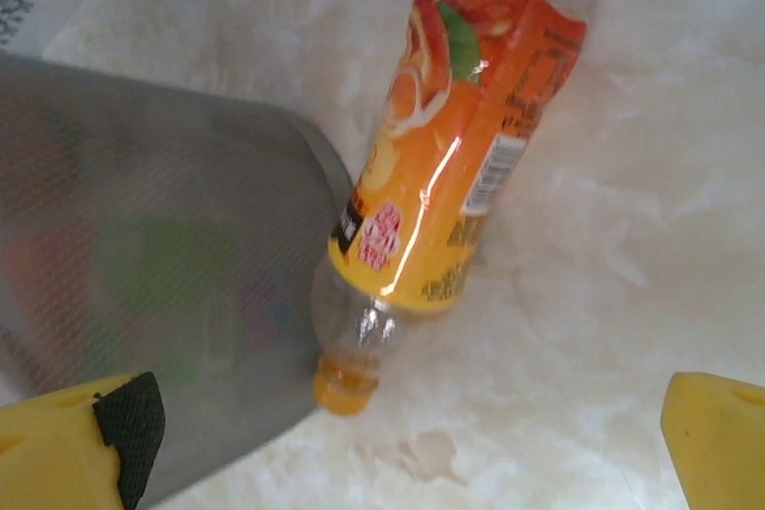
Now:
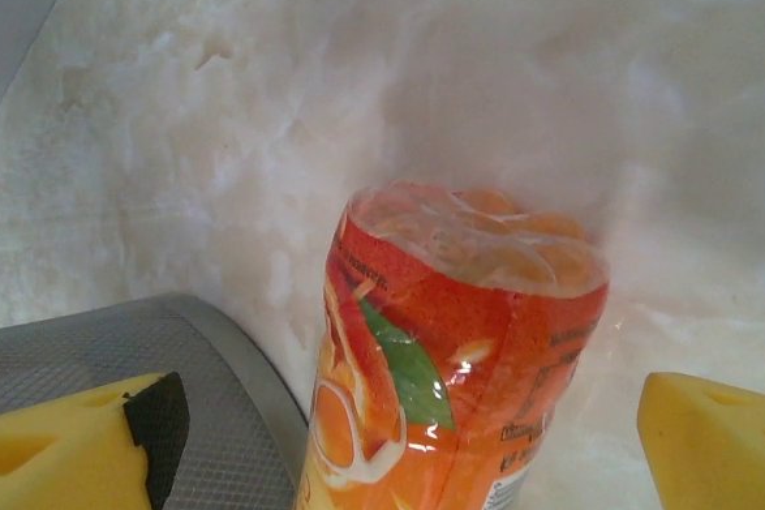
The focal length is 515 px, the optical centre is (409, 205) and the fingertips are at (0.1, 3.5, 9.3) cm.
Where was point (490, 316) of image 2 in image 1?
[512, 5]
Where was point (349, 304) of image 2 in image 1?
[429, 8]
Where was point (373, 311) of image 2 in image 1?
[445, 6]
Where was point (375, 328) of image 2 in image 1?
[444, 16]
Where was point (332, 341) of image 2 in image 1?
[411, 42]
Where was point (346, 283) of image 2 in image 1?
out of view
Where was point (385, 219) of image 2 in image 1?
out of view
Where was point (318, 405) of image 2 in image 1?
[394, 87]
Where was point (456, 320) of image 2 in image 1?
[492, 6]
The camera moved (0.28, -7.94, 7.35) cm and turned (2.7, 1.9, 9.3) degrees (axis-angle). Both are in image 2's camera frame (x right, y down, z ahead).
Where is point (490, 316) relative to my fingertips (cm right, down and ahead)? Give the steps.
In image 1: (512, 5)
Lens distortion: small
Without the rotation = (512, 5) rotated by (-2.7, -1.9, -9.3) degrees = (462, 21)
Disparity in y = 21 − 316 = -295 px
Pixels from centre = 21 − 205 = -184 px
Depth = (focal length × move down − pixels from centre × move ahead) / disparity = (515 × (-7.94) − (-184) × 7.35) / (-295) = (-4089.1 − (-1352.4)) / (-295) = -2736.7 / (-295) = 9.3 cm
Right of the camera = (x − centre x) × depth / focal length = (490 − 409) × 9.3 / 515 = 1.5 cm
Down from the camera = (y − centre y) × depth / focal length = (316 − 205) × 9.3 / 515 = 2.0 cm
Offset = (right, down, depth) − fingertips = (1.5, 2.0, 9.3) − (0.1, 3.5, 9.3) = (1.4, -1.5, 0.0) cm
Between the fingers? maybe
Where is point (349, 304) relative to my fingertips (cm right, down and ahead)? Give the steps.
In image 1: (429, 8)
Lens distortion: small
Without the rotation = (429, 8) rotated by (-2.7, -1.9, -9.3) degrees = (382, 36)
Disparity in y = 36 − 304 = -268 px
Pixels from centre = 36 − 205 = -169 px
Depth = (focal length × move down − pixels from centre × move ahead) / disparity = (515 × (-7.94) − (-169) × 7.35) / (-268) = (-4089.1 − (-1242.15)) / (-268) = -2846.95 / (-268) = 10.6 cm
Right of the camera = (x − centre x) × depth / focal length = (349 − 409) × 10.6 / 515 = -1.2 cm
Down from the camera = (y − centre y) × depth / focal length = (304 − 205) × 10.6 / 515 = 2.0 cm
Offset = (right, down, depth) − fingertips = (-1.2, 2.0, 10.6) − (0.1, 3.5, 9.3) = (-1.3, -1.5, 1.3) cm
Between the fingers? no
